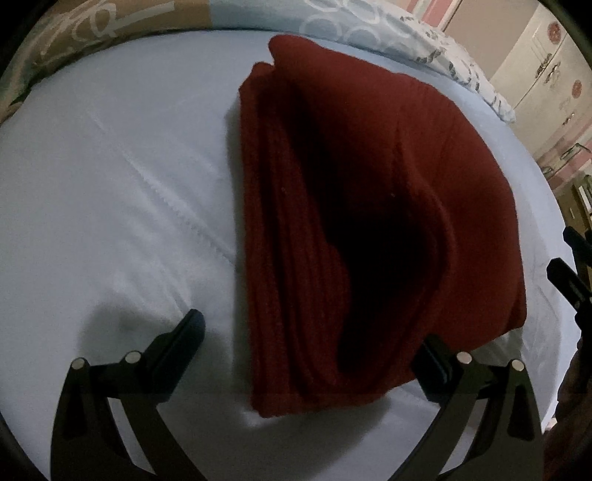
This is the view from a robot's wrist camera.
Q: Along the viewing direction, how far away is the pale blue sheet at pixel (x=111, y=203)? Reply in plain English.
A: From the look of it, the pale blue sheet at pixel (x=111, y=203) is 11 cm from the camera.
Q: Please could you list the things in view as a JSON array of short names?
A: ["dark red folded cloth", "pale blue-grey sheet", "patterned fabric", "whitish cabinet doors", "black gripper fingers"]
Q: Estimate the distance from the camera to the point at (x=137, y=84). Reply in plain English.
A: From where the picture was taken, the point at (x=137, y=84) is about 17 cm away.
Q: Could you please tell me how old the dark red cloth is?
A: I'm afraid I can't tell the cloth's age from a photo.
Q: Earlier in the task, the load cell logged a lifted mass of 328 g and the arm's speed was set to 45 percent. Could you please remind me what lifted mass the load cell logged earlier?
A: The load cell logged a lifted mass of 328 g.
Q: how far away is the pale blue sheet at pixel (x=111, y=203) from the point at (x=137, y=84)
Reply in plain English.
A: The pale blue sheet at pixel (x=111, y=203) lies at a distance from the point at (x=137, y=84) of about 19 cm.
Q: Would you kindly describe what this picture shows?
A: A dark red folded cloth lies on a pale blue-grey surface between black gripper fingers, with patterned fabric along the far edge and whitish cabinet doors in the background.
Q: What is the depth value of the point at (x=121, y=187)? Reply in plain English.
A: From the look of it, the point at (x=121, y=187) is 12 cm from the camera.
